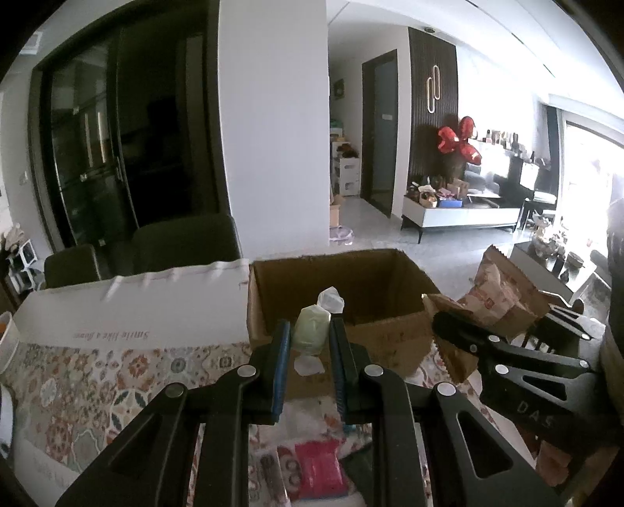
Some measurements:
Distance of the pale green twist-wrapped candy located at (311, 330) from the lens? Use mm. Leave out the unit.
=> 123
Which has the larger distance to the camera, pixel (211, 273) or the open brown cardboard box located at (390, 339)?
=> pixel (211, 273)
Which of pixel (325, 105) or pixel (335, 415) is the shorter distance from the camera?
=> pixel (335, 415)
